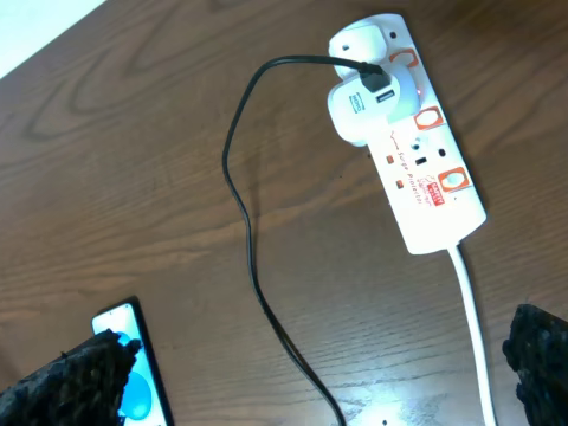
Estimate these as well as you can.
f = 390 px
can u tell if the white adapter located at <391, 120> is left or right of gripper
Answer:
right
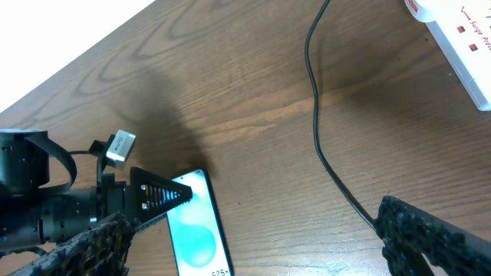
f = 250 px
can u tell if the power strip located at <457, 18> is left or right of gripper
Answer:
right
